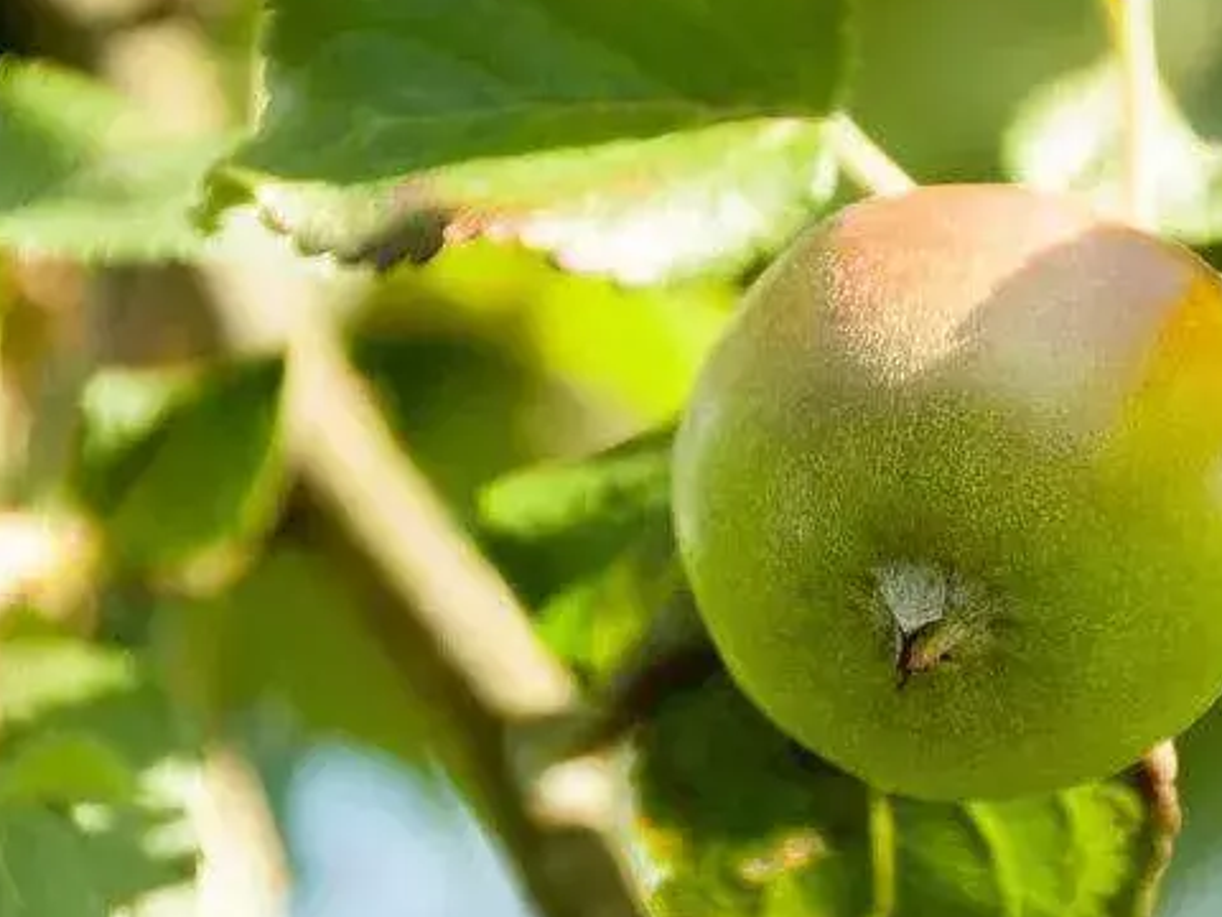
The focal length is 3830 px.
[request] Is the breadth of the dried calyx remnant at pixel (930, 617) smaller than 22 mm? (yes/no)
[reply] Yes.
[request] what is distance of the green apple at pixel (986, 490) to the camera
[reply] 34.7 cm or so.
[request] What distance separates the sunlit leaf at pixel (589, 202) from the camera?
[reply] Around 40.1 cm.
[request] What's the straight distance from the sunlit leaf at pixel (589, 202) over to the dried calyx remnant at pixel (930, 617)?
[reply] I'd say 7.6 cm.
